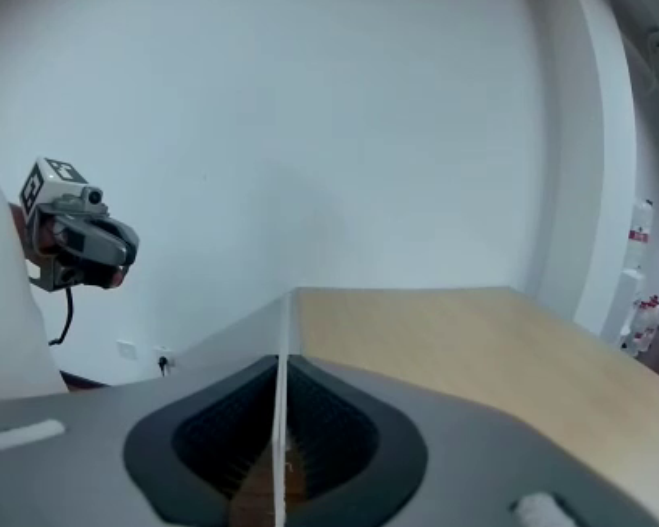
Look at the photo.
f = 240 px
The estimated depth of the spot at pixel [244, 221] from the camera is 83 cm.
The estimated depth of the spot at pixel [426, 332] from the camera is 70 cm.
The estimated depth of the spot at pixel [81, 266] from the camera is 23 cm.
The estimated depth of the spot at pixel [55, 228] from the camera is 18 cm.
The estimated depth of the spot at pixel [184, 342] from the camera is 95 cm.
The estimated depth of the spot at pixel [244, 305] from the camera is 93 cm.
